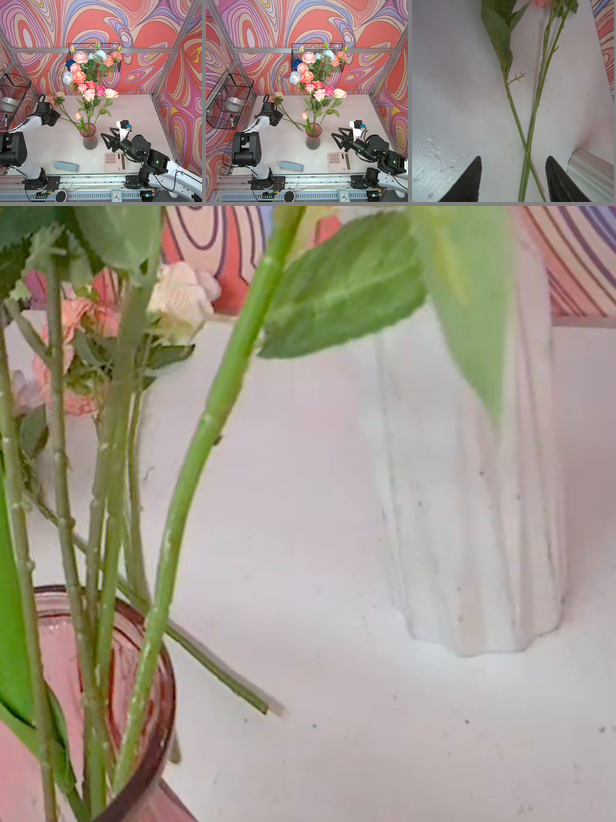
Is it the case that the spot at (606, 294) is closer to the camera than the white vase at (455, 498)?
No.
Is it the case that the spot at (383, 435) is closer to the camera than the spot at (424, 650)?
Yes.
Is it the case that the spot at (459, 434) is closer to the camera than the spot at (590, 688)?
Yes.
